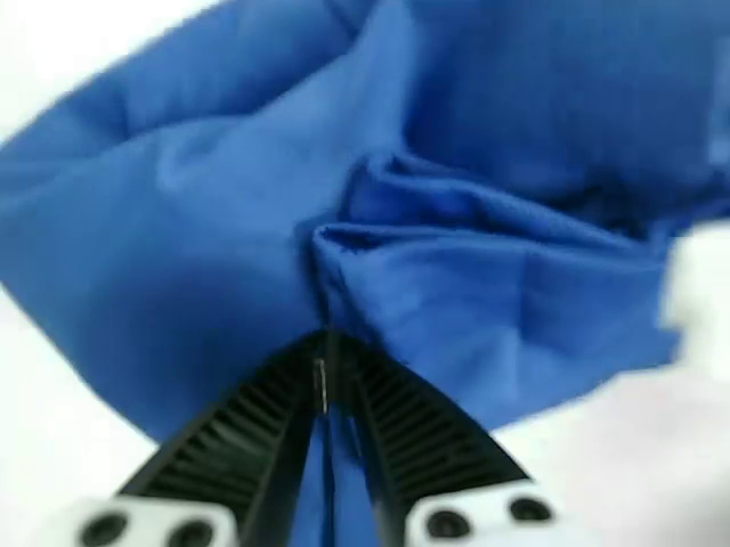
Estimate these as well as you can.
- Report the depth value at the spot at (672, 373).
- I'd say 16.0 cm.
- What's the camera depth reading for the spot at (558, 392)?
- I'd say 14.0 cm.
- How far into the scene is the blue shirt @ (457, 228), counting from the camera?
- About 12.3 cm from the camera.
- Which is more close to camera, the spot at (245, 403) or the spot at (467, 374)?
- I'd say the spot at (245, 403).
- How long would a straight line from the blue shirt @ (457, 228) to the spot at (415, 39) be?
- I get 4.3 cm.
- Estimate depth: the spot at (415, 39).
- 11.0 cm.
